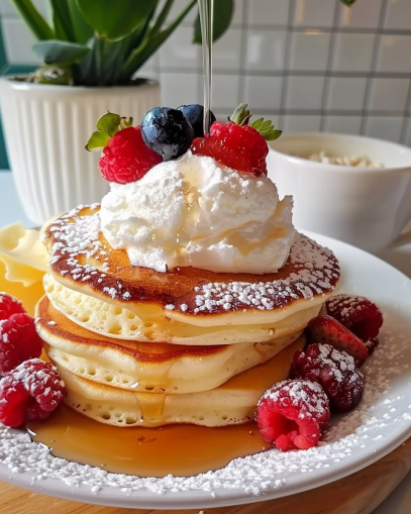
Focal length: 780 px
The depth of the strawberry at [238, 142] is 0.247 m.
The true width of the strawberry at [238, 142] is 0.028 m.
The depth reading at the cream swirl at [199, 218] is 0.245 m.
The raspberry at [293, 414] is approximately 0.022 m in width.
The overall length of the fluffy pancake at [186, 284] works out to 0.086 m.
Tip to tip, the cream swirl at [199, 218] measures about 0.060 m.
